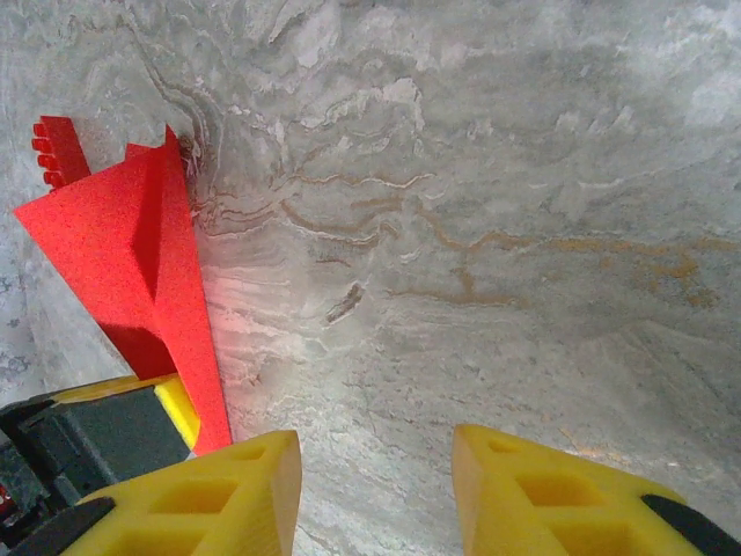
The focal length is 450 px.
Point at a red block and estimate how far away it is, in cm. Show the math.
Location: (63, 159)
Endpoints: (38, 156), (78, 141)
Size in the image = sqrt((78 - 38)**2 + (156 - 141)**2) = 43 px
Real size ~ 3.0 cm
Depth = focal length * real size / size in the image = 450 * 3.0 / 43 = 31.4 cm
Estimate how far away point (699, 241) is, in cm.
8.9
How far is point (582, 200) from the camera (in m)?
0.10
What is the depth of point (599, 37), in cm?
9.5
